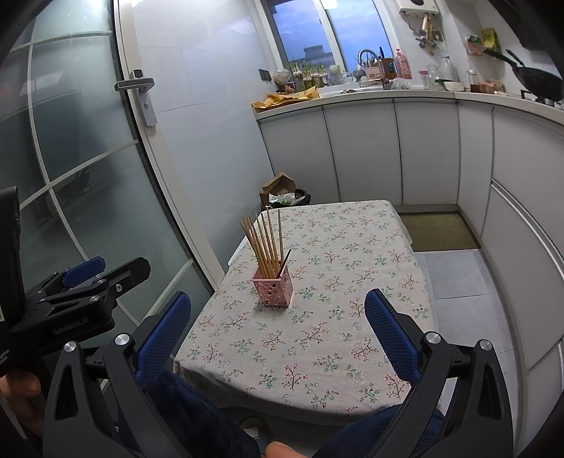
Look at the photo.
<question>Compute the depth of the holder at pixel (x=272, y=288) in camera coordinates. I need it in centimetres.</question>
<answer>That's 50.6 cm.</answer>
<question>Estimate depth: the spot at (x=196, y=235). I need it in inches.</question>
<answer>23.8 in, roughly.</answer>
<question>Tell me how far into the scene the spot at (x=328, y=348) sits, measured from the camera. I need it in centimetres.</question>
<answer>The camera is 39.9 cm from the spot at (x=328, y=348).</answer>
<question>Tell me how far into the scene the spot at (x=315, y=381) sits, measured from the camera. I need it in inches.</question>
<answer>It's 13.4 in away.</answer>
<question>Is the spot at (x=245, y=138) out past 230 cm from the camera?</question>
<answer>no</answer>
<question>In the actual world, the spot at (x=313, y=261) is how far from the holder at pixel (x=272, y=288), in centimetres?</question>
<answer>Roughly 19.8 cm.</answer>
